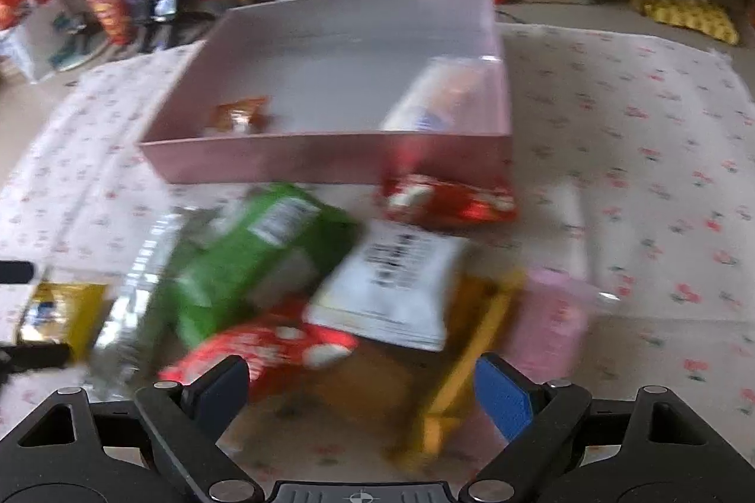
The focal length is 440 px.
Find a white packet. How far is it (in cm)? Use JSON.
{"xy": [392, 289], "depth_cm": 20.4}
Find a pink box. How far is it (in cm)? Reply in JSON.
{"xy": [333, 61], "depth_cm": 36.8}
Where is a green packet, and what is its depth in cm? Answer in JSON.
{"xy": [287, 240], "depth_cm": 21.8}
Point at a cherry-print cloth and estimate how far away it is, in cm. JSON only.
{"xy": [656, 185], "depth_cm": 24.4}
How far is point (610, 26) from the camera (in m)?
0.854
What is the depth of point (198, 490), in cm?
5.6
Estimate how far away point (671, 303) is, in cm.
20.3
